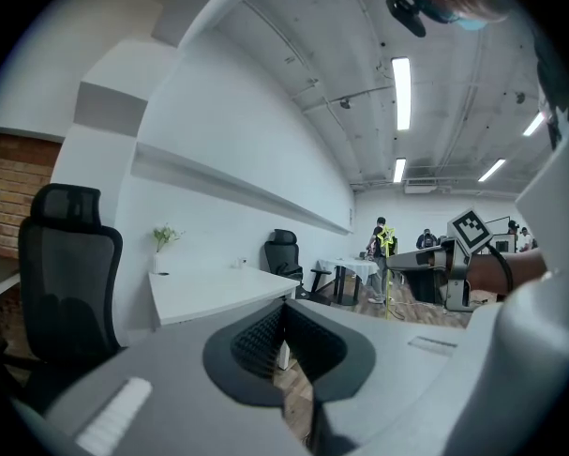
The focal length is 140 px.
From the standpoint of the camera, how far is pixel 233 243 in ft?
3.937

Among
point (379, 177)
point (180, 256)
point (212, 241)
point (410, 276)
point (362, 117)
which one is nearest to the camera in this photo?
point (410, 276)

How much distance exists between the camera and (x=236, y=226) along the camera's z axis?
1.225 metres

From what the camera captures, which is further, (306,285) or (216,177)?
(306,285)

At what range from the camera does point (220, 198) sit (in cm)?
109.7

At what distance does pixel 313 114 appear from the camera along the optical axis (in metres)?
2.030

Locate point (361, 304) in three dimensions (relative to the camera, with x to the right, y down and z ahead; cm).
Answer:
(137.6, 136.3, 217.0)

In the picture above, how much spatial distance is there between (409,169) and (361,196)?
6.489 feet

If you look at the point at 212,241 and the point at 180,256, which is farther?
the point at 212,241

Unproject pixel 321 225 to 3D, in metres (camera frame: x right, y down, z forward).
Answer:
(0.731, -0.047, 2.776)

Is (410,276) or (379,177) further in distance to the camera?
(379,177)

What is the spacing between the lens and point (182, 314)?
364 mm

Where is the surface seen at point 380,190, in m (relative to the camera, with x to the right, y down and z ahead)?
(3.557, -1.382, 4.618)

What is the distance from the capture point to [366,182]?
4.210 meters

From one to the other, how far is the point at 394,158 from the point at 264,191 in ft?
12.663

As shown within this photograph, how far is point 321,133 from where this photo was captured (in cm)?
247.8

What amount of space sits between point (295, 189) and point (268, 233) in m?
0.644

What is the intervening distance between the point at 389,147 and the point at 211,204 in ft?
12.976

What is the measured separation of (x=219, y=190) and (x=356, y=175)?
4.190 meters

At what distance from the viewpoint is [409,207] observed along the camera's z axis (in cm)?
398.6

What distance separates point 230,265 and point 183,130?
107.2cm

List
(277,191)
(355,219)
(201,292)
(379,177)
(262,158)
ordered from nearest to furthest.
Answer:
(201,292) → (262,158) → (277,191) → (379,177) → (355,219)

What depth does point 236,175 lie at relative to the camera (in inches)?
40.39
